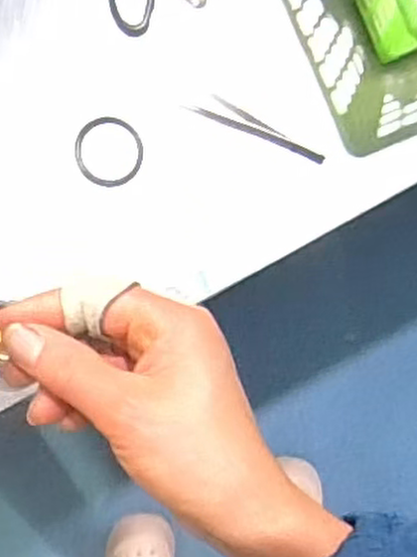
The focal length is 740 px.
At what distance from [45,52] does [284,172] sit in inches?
6.49

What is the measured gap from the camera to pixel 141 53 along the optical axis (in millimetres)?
480

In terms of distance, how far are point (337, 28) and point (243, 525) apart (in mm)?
345

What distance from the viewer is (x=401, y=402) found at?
47.73 inches

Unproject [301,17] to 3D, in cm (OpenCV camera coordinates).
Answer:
(6.0, -16.4, 49.2)

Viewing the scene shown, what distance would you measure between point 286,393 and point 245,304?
16.0cm

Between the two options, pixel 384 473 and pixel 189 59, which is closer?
pixel 189 59

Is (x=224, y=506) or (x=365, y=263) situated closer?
(x=224, y=506)

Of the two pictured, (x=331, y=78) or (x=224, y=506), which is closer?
(x=224, y=506)

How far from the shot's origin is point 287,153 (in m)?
0.476

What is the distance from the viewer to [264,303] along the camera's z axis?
3.954 ft

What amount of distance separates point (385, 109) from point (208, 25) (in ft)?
0.404

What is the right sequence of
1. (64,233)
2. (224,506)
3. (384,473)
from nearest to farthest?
(224,506) < (64,233) < (384,473)

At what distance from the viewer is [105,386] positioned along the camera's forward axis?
0.909 ft

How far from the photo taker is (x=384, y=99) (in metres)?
0.486

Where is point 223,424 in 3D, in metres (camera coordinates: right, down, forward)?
(0.006, 0.055, 0.274)

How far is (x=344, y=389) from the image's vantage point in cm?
120.5

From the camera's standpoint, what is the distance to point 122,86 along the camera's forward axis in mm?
476

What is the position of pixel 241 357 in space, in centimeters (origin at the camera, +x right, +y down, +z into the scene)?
(5.5, 13.1, 120.1)

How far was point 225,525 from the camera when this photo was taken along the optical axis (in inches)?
10.47

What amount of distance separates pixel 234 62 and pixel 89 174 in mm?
116

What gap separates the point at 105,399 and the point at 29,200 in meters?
0.227

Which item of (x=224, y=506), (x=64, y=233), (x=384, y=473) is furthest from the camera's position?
(x=384, y=473)
